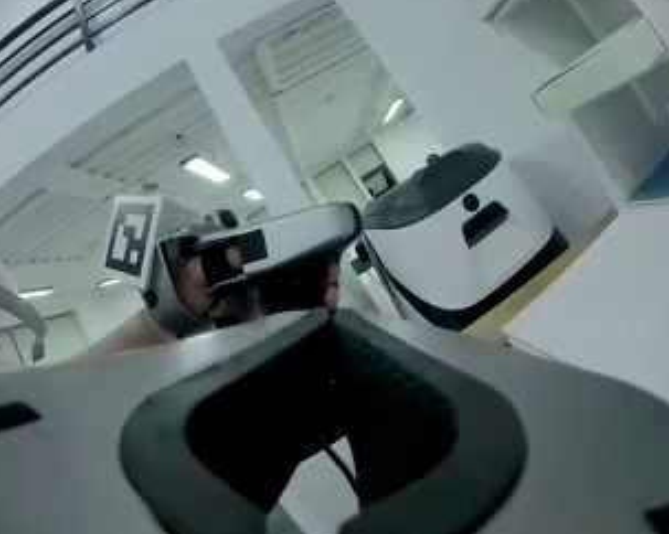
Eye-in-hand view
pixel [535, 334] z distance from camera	50.7 centimeters
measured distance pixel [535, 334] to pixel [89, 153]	311.1 centimeters
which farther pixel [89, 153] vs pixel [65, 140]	pixel [89, 153]
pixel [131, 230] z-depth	22.1 centimeters
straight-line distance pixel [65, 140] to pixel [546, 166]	258.5 centimeters
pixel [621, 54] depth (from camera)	30.1 centimeters
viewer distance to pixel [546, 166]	104.1 centimeters
